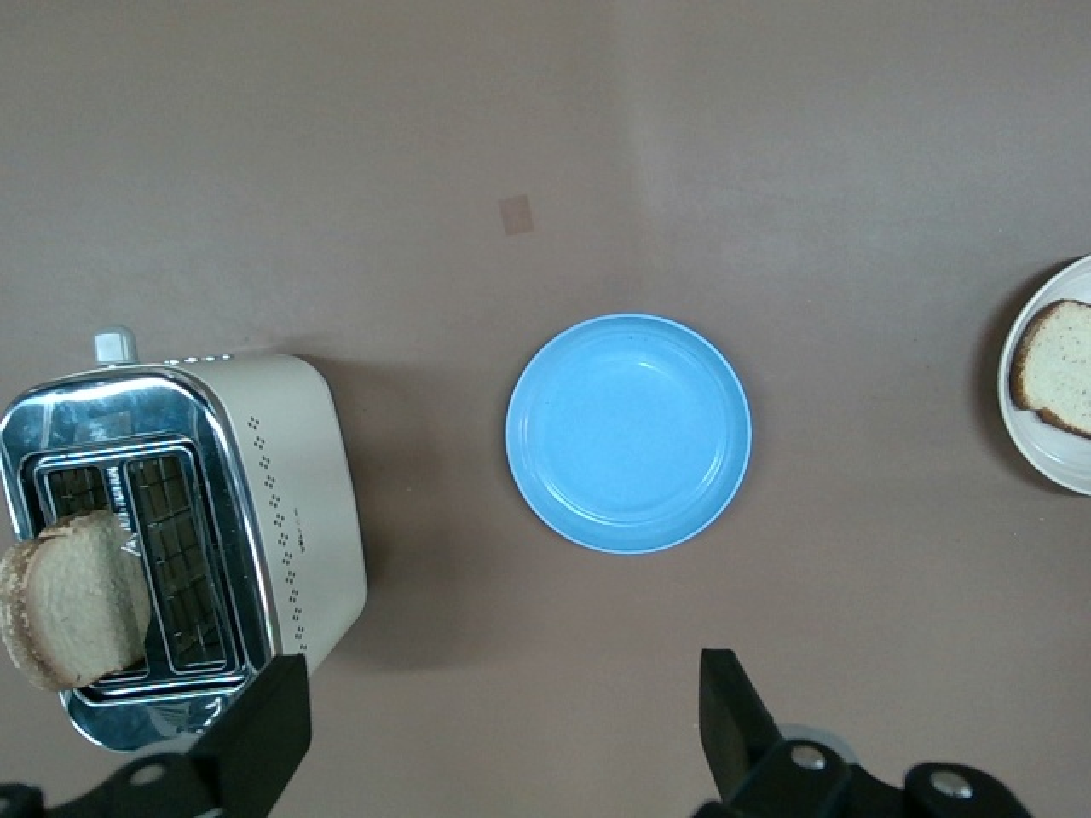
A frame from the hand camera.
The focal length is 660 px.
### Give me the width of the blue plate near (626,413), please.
7.8 inches

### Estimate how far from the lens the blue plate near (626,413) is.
21.7 inches

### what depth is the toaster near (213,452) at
15.5 inches

